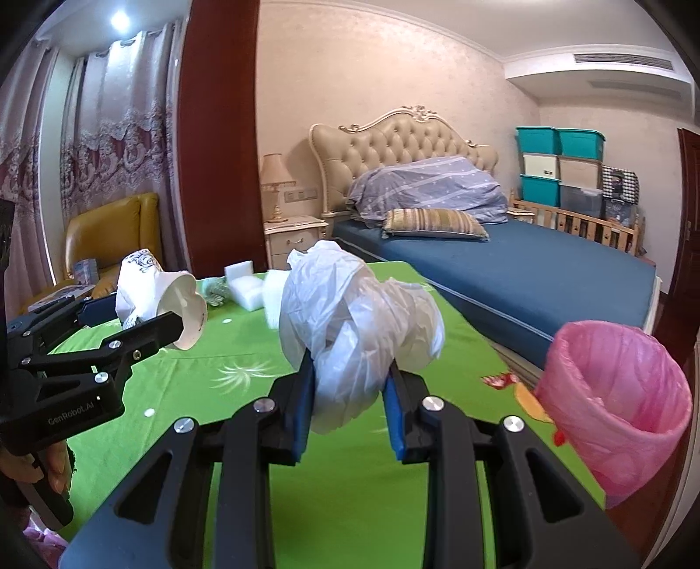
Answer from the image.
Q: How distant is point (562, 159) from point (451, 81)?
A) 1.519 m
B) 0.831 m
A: A)
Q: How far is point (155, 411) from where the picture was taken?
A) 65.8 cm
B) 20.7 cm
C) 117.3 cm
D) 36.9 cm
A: B)
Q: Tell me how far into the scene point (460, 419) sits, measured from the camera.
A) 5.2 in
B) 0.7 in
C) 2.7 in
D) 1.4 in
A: C)
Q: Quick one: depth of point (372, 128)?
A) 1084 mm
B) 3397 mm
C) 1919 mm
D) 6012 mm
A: C)
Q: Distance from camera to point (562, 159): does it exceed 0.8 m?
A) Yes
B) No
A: A)
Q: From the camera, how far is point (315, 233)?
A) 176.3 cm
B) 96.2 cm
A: A)
